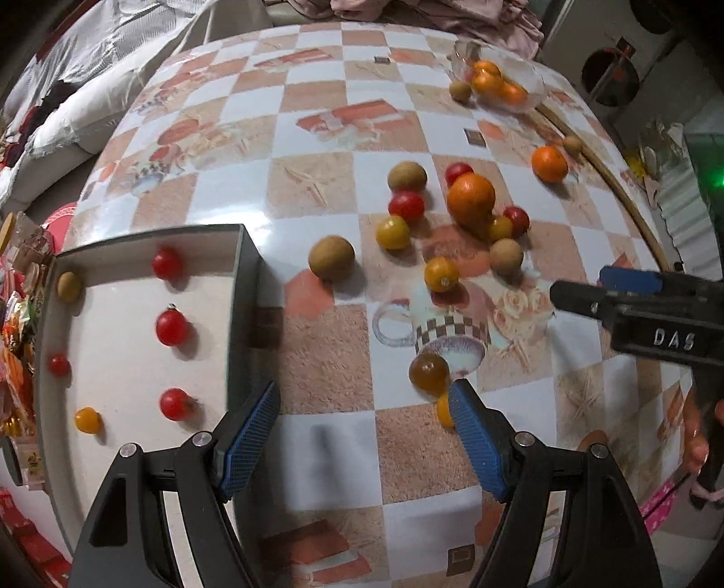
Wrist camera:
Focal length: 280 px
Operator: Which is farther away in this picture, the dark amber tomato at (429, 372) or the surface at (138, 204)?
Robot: surface at (138, 204)
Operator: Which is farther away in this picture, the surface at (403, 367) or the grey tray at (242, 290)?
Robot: surface at (403, 367)
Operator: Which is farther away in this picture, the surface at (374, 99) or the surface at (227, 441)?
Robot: surface at (374, 99)
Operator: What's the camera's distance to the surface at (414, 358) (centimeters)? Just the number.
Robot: 16.2
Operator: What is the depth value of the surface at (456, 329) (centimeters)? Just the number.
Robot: 16.8
